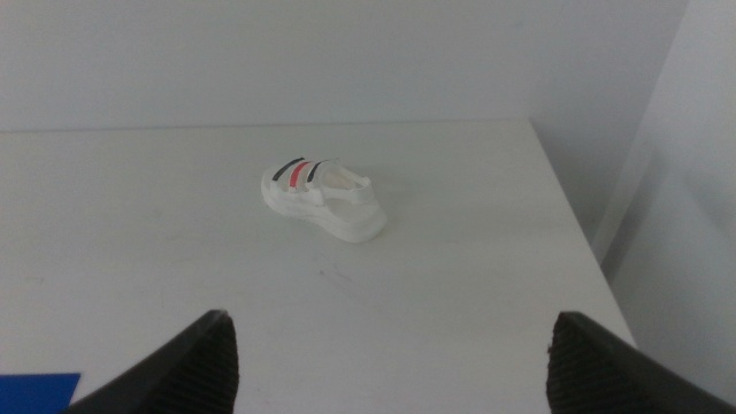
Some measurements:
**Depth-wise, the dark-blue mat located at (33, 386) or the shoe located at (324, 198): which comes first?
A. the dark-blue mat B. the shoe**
A.

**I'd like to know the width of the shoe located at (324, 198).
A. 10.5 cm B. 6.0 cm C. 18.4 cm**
B.

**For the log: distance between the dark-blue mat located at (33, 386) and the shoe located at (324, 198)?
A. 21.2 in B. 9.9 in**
B.

